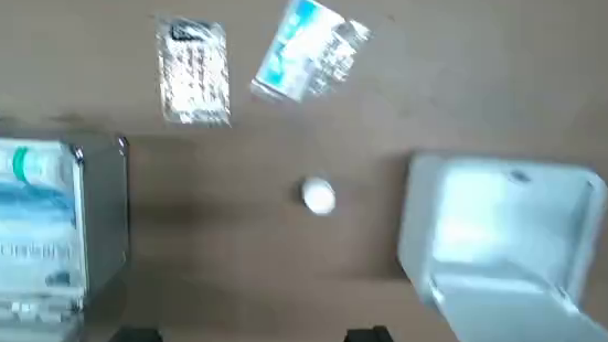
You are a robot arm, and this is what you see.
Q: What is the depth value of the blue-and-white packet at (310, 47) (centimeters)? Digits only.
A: 47.4
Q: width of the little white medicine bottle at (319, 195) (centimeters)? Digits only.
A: 3.6
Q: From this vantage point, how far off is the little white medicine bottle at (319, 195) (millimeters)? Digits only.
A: 455
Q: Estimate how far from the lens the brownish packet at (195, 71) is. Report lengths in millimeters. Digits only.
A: 482
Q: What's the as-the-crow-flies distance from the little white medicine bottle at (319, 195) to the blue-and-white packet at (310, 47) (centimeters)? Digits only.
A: 16.6
